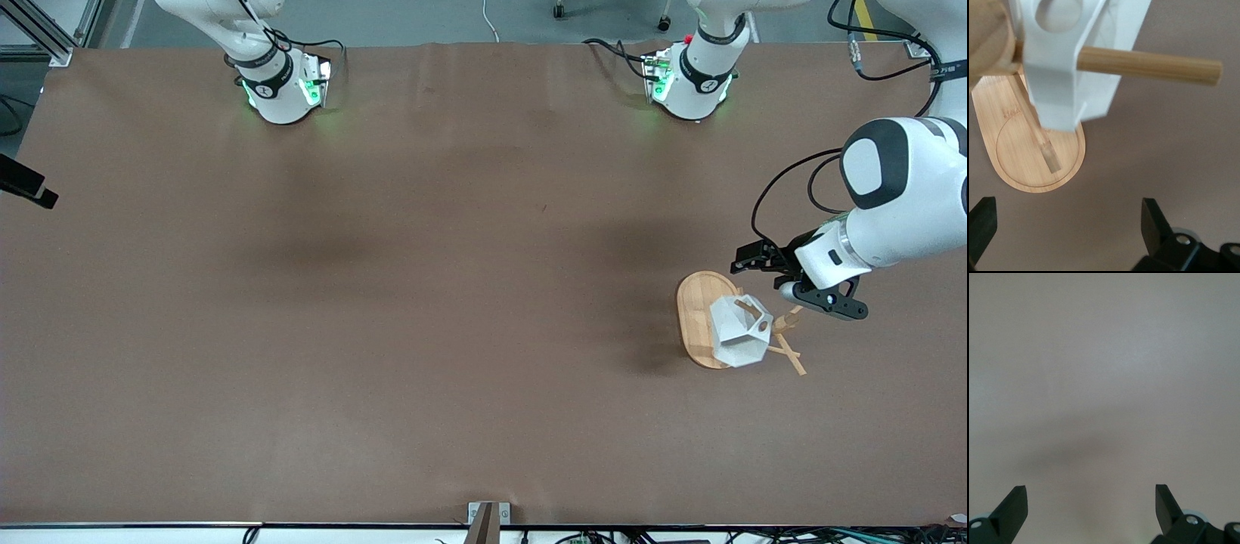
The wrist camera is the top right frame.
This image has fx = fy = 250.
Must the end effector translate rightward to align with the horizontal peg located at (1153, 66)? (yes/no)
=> Yes.
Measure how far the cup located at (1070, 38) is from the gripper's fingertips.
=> Roughly 11.7 centimeters.
